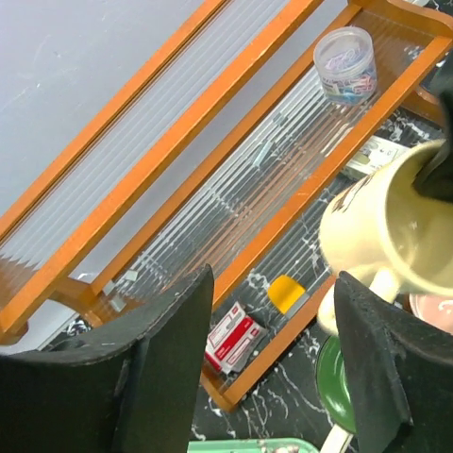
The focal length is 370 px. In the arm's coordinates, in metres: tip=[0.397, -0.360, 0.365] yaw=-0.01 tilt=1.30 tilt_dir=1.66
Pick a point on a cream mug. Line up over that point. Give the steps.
Cream mug: pixel (401, 241)
Spot straight below the gripper: (321, 315)
Error right in the picture ~ 0.052 m
Error up in the picture ~ 0.053 m
Picture right, in the arm's axes = (cos(yaw), sin(yaw)) = (cos(-0.01), sin(-0.01)) = (1.000, -0.010)
Picture up, in the arm's axes = (-sin(yaw), cos(yaw)) = (0.010, 1.000)
Move = error right * picture right + error up * picture up = 0.052 * (1.000, -0.010) + 0.053 * (0.010, 1.000) = (0.053, 0.052) m
Goal = tip + move = (0.397, -0.360) + (0.053, 0.052) = (0.450, -0.308) m
Distance to move = sqrt(0.053**2 + 0.052**2) = 0.074 m
Already lined up (within 0.02 m)? 0.074 >= 0.02, so no
